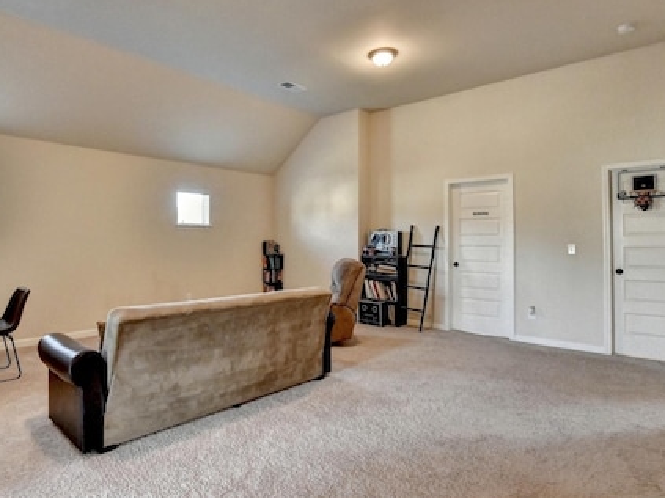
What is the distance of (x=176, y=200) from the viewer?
654 cm

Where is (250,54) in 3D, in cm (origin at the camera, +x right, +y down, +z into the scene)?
(-92, -217, 460)

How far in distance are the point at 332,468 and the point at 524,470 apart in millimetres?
1074

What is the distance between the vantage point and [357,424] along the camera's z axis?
3106mm

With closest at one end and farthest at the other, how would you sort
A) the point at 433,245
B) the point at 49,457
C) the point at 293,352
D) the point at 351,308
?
the point at 49,457 → the point at 293,352 → the point at 351,308 → the point at 433,245

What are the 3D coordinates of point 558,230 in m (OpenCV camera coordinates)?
(2.67, -0.24, 5.53)

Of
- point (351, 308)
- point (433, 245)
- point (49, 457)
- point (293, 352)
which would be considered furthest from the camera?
point (433, 245)

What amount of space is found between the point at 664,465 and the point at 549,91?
4.24 meters

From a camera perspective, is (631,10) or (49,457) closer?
(49,457)

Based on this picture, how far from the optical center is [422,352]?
5.12 meters

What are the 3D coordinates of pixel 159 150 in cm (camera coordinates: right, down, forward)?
(-258, -147, 608)

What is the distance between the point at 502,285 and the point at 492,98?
2.47m

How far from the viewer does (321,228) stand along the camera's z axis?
735cm

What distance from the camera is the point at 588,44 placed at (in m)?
4.79

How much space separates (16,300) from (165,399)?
2277mm

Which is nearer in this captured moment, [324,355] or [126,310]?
[126,310]

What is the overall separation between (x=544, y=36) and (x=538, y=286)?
113 inches

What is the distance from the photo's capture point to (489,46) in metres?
4.70

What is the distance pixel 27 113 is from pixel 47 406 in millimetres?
3351

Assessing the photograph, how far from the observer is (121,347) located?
2.50 meters

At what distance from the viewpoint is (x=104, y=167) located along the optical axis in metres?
5.61

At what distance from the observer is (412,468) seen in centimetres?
256

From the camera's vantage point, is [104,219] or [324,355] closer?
[324,355]
